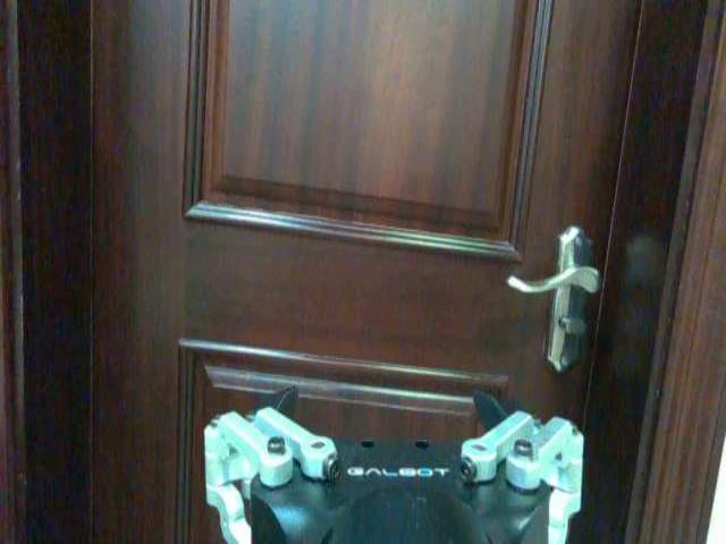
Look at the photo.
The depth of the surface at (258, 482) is 12.9 centimeters.
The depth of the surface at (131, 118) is 44.6 centimeters.
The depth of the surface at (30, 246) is 37.5 centimeters.
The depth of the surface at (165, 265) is 46.6 centimeters.
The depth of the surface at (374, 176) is 46.3 centimeters.
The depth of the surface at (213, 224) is 46.3 centimeters.
